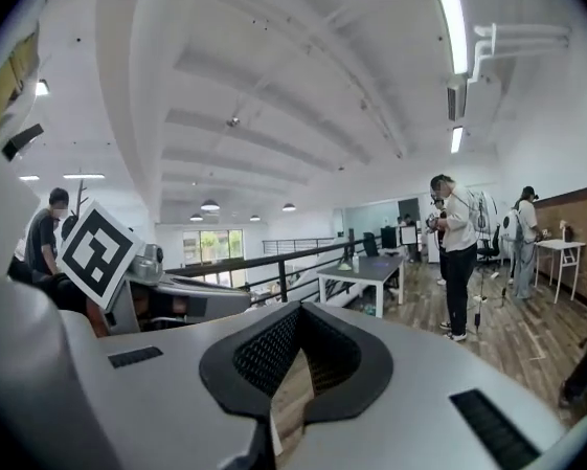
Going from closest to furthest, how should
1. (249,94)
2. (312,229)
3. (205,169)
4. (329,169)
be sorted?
(249,94) → (205,169) → (329,169) → (312,229)

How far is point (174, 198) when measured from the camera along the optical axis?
17.791 feet

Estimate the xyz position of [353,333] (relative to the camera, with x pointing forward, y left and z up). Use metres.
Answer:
(0.066, -0.028, -0.047)

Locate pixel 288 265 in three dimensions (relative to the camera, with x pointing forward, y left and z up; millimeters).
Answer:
(4800, 164, -934)

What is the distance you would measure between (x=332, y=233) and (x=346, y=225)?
64.8cm

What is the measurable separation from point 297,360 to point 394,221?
507.2cm

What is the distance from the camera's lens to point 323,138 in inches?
138.39

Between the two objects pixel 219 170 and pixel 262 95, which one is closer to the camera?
pixel 262 95

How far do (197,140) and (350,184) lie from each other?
4.861m

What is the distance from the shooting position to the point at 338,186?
550.0cm

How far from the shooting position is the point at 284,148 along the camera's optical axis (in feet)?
12.434

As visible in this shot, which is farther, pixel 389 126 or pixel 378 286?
pixel 389 126

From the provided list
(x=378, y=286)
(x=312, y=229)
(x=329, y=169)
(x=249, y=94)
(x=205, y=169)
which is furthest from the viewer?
(x=312, y=229)

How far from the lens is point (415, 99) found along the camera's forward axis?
1828 millimetres

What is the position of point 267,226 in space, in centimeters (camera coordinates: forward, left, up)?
(638.0, 107.1, 33.6)

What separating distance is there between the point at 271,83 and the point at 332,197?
169.30 inches

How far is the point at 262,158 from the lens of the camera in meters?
4.300

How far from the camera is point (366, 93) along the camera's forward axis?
1886 millimetres

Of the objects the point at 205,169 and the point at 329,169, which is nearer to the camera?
the point at 205,169

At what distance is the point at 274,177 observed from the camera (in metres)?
5.146

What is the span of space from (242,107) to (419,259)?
648.0 cm

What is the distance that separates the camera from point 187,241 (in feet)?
19.240

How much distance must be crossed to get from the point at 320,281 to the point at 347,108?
3202 mm
